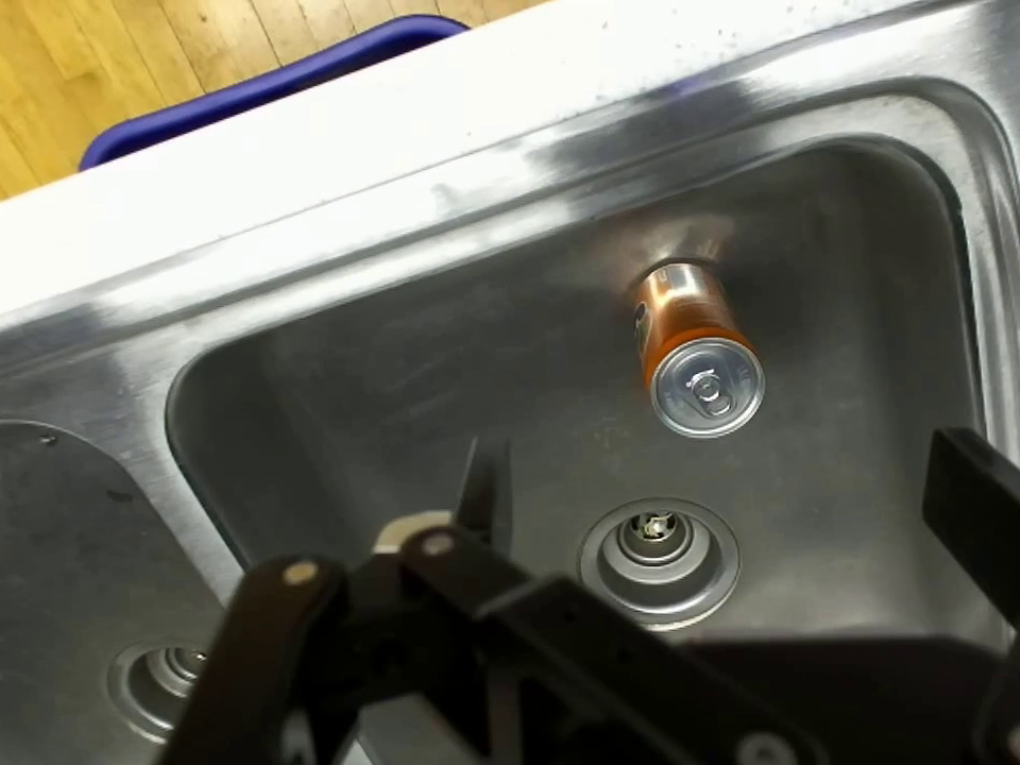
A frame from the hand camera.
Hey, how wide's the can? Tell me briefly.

I'd put it at 5 centimeters.

